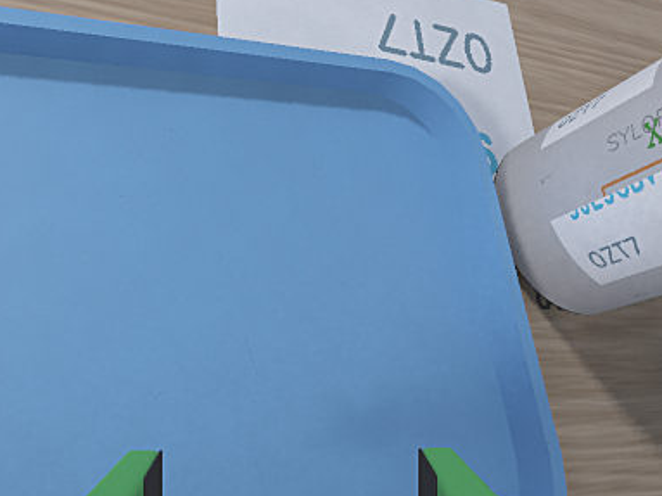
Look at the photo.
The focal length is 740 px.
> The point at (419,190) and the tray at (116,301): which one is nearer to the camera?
The tray at (116,301).
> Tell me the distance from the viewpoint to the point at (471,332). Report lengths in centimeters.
26.1 cm.
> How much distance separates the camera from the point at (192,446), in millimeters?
201 mm.
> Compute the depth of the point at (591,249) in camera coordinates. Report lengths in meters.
0.252 m.
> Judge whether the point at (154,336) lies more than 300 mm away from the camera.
No.
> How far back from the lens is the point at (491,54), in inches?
12.5 in.
